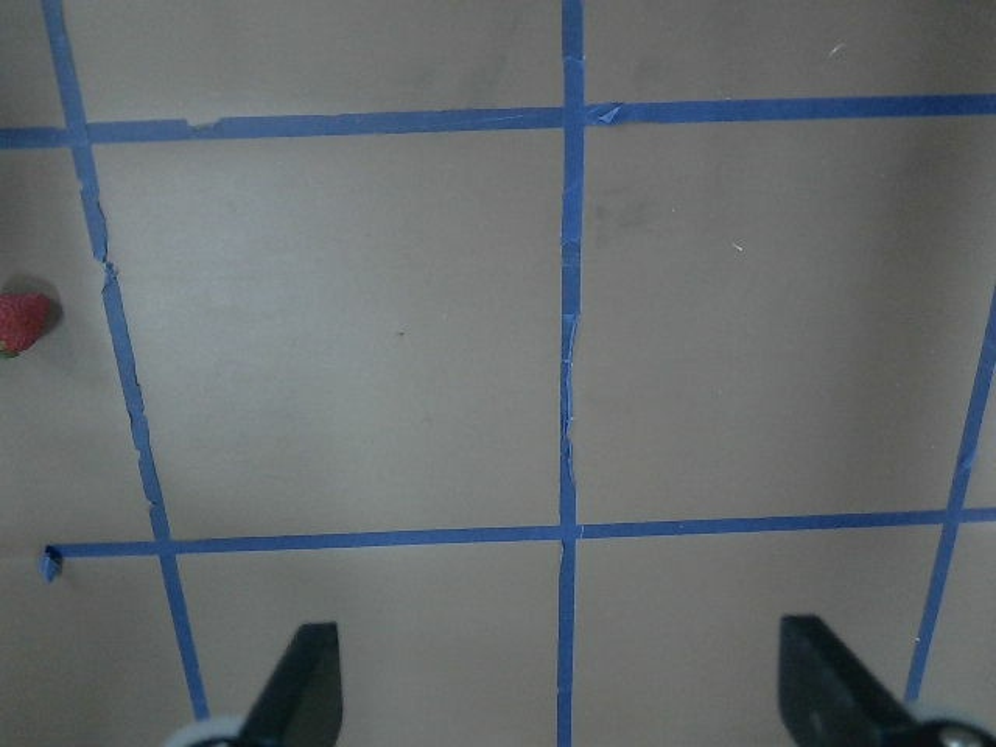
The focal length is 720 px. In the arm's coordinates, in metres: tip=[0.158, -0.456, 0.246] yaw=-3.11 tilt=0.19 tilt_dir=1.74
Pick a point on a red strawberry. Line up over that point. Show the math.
Red strawberry: at (22, 310)
Where the gripper would land: (513, 352)
Offset right in the picture ≈ -0.247 m
Offset up in the picture ≈ 0.036 m
Picture right, in the arm's axes = (cos(yaw), sin(yaw)) = (cos(-3.11), sin(-3.11)) = (-1.000, -0.032)
Picture up, in the arm's axes = (-sin(yaw), cos(yaw)) = (0.032, -1.000)
Move = offset right · picture right + offset up · picture up = -0.247 · (-1.000, -0.032) + 0.036 · (0.032, -1.000) = (0.248, -0.028) m
New position = tip + move = (0.158, -0.456) + (0.248, -0.028) = (0.406, -0.484) m
Length of the move = √(0.248² + (-0.028)²) = 0.250 m
Lined up to begin with (within 0.02 m)? 0.250 ≥ 0.02, so no
